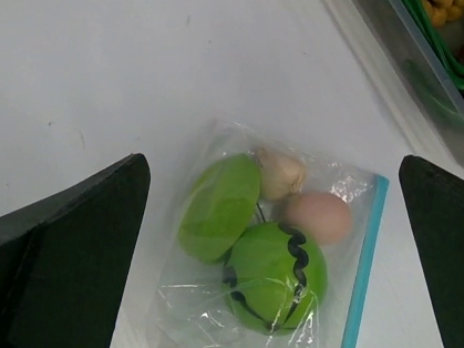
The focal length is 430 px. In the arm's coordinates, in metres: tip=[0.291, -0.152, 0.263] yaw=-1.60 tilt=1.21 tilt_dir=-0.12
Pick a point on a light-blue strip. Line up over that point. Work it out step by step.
Light-blue strip: at (361, 275)
Where the gripper would land: (217, 221)
Offset right in the image ~ 0.138 m
Offset up in the image ~ -0.041 m
Image right, in the arm's axes = (cos(yaw), sin(yaw)) = (cos(-1.60), sin(-1.60)) = (-0.029, -1.000)
Image up, in the arm's axes = (-sin(yaw), cos(yaw)) = (1.000, -0.029)
Move = offset right * image right + offset up * image up = 0.138 * (-0.029, -1.000) + (-0.041) * (1.000, -0.029) = (-0.045, -0.137) m
Target = tip + move = (0.291, -0.152) + (-0.045, -0.137) = (0.246, -0.289) m
Distance to move = sqrt((-0.045)**2 + (-0.137)**2) = 0.144 m
Lined up already (within 0.02 m)? 0.144 >= 0.02, so no
